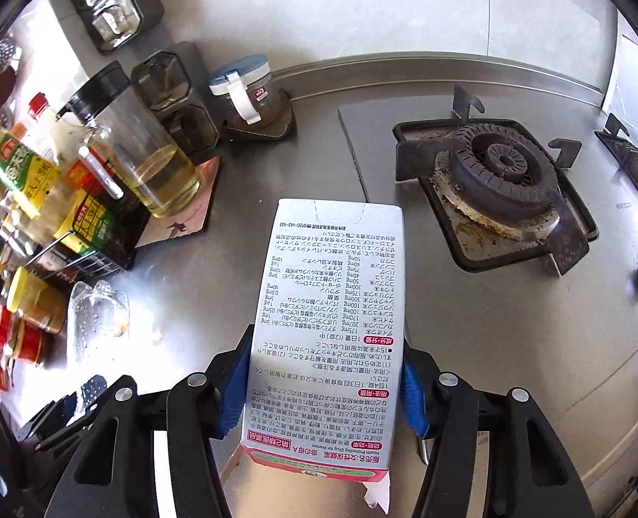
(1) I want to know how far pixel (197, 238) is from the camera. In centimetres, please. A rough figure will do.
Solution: 25 centimetres.
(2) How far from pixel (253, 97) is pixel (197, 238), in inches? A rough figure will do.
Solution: 7 inches.
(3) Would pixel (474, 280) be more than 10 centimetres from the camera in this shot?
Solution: Yep.
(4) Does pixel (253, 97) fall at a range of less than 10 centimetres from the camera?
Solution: Nope.
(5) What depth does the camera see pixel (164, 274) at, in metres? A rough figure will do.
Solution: 0.24 metres.
